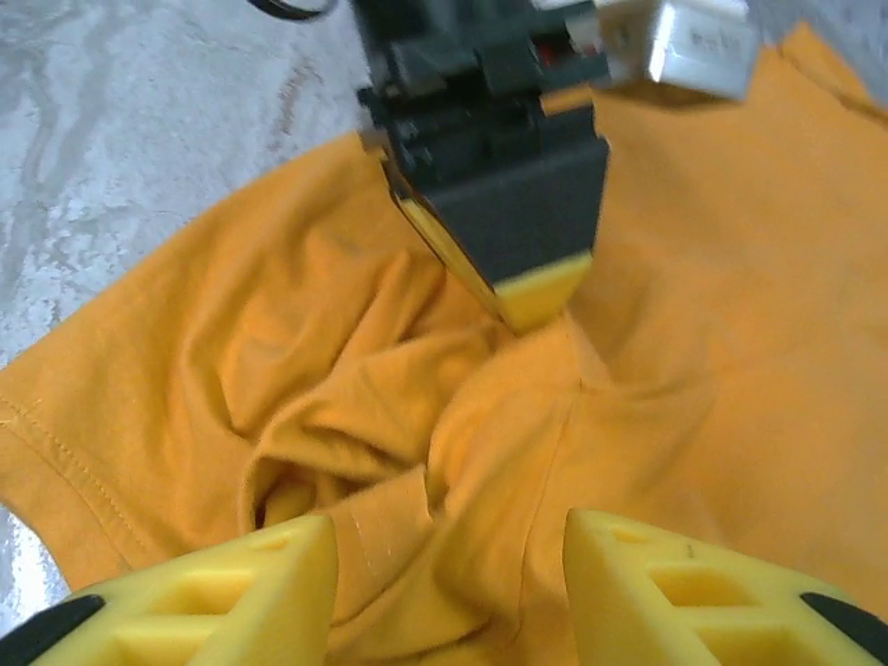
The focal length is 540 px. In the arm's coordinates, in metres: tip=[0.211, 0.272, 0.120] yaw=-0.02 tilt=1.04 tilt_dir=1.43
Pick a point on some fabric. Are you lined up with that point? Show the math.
Fabric: at (292, 364)
Spot straight below the gripper: (412, 590)
Offset right in the picture ≈ -0.042 m
Offset up in the picture ≈ 0.077 m
Picture right, in the arm's axes = (cos(yaw), sin(yaw)) = (cos(-0.02), sin(-0.02)) = (1.000, -0.020)
Picture up, in the arm's axes = (-sin(yaw), cos(yaw)) = (0.020, 1.000)
Move = offset right · picture right + offset up · picture up = -0.042 · (1.000, -0.020) + 0.077 · (0.020, 1.000) = (-0.040, 0.078) m
New position = tip + move = (0.211, 0.272) + (-0.040, 0.078) = (0.171, 0.350) m
Length of the move = √((-0.040)² + 0.078²) = 0.088 m
Lined up (within 0.02 m)? 0.088 ≥ 0.02, so no
